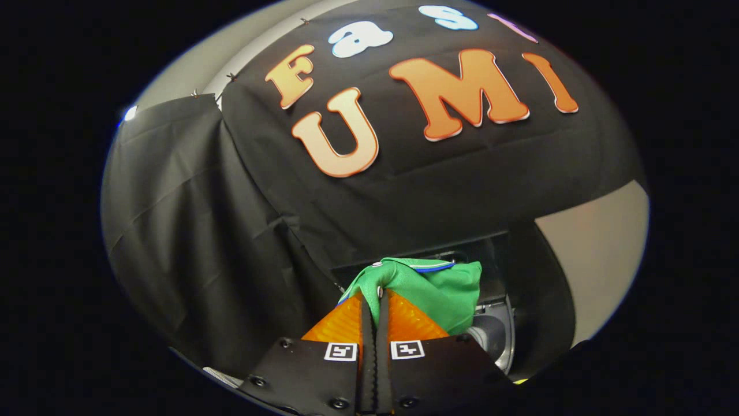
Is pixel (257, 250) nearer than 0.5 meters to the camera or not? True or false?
false
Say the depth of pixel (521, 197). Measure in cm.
49.1 centimeters
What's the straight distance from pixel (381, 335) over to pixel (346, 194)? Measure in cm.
66.3 centimeters
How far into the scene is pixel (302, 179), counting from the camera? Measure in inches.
29.8 inches
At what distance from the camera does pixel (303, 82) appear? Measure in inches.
20.2 inches
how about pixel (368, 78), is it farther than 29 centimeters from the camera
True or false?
true
